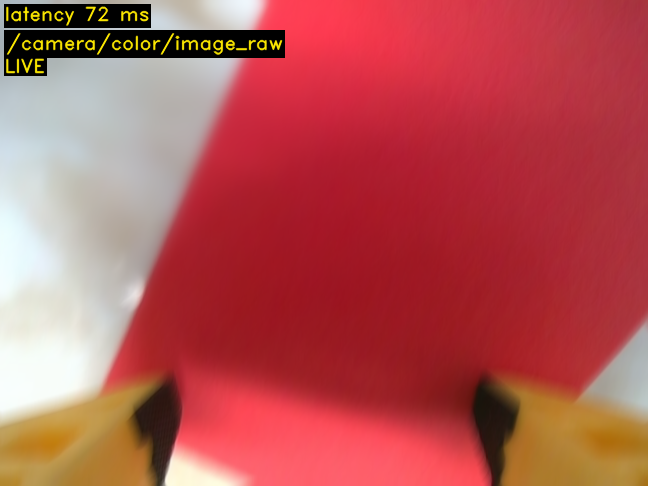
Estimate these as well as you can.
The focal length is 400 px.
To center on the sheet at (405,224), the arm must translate right.
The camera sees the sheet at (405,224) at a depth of 3 inches.
